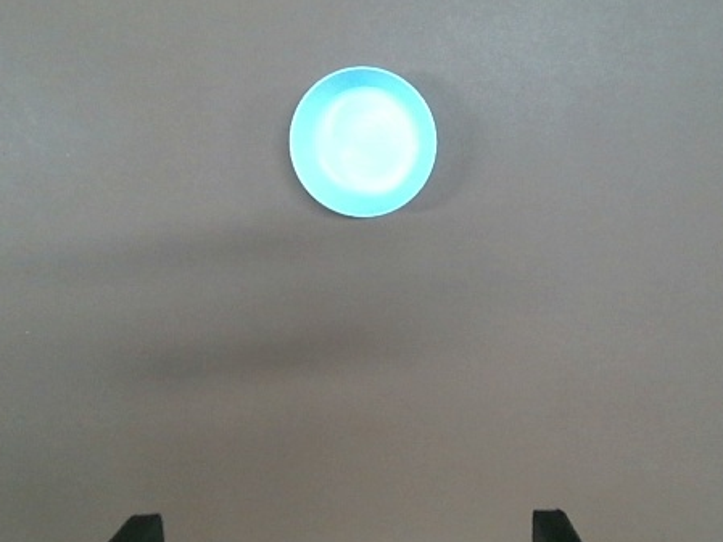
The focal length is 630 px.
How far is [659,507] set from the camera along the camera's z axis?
611 millimetres

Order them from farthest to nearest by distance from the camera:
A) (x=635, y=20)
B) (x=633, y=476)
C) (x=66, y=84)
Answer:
(x=633, y=476), (x=66, y=84), (x=635, y=20)

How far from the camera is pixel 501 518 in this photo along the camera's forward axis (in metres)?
0.624

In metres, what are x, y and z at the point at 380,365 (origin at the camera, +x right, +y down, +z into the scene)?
(0.019, 0.092, 0.601)

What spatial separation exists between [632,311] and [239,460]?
1.352ft

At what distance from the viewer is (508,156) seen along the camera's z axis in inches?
21.68

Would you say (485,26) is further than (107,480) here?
No

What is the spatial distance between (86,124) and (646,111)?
1.616 feet

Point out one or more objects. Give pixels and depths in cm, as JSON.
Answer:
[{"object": "blue bowl", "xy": [363, 140], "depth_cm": 54.7}]

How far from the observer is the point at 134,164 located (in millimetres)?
573

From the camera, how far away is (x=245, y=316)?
0.599 m

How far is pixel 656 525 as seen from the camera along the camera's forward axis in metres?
0.615

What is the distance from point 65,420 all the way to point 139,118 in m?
0.311

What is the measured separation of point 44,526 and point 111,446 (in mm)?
122

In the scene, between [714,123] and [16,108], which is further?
[16,108]

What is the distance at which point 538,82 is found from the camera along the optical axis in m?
0.536

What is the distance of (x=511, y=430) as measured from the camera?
0.605 meters

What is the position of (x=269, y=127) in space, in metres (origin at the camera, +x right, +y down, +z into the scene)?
(-0.080, -0.126, 0.560)
